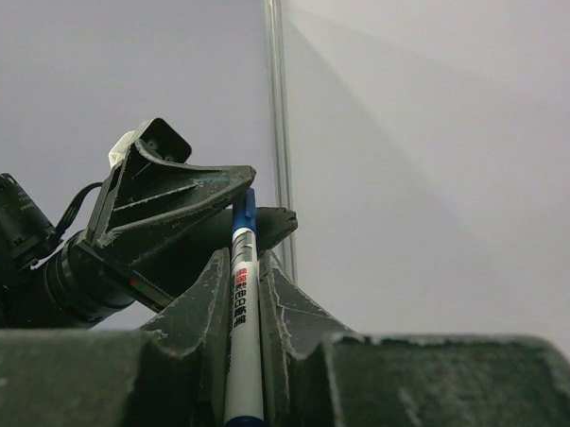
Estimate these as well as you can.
Give me the range from the camera to the spot at [46, 205]. Answer in m. Roughly is fine. Leave out the unit.
0.62
Depth order question: does the spot at [202, 204] come after the spot at [212, 314] going away from the camera? Reply YES or NO.
YES.
Along the viewing direction, how far away is the spot at [293, 61]? Answer in m. Roughly is fine. Leave out the unit.
0.95
distance from the spot at [202, 204] to the spot at [398, 85]? Answer in m. Roughly is fine. Leave out the unit.
0.70
What depth does the camera see the spot at [71, 73] at? Answer in m. Roughly is fine. Leave out the unit.
0.65
Quick one: depth of the spot at [95, 251]? Answer in m. Roughly is fine. Leave out the unit.
0.20
depth from camera for the spot at [398, 85]
Answer in m. Roughly is fine. Leave out the unit.
0.79
Compute the norm of the vector from the spot at [46, 205] to the spot at [71, 73]. Answer in m. Roughly is fine. Leave out the unit.
0.22
